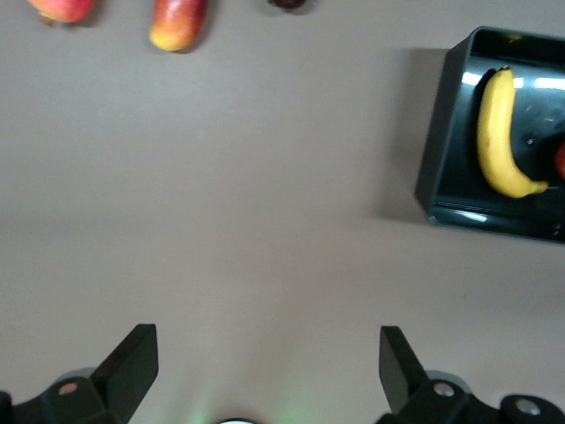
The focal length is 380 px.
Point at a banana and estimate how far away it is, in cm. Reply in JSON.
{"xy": [502, 173], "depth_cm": 52.6}
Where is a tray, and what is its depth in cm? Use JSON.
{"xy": [556, 70], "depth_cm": 52.9}
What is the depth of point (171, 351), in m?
0.663
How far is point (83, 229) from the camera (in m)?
0.614
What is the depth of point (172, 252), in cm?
61.8
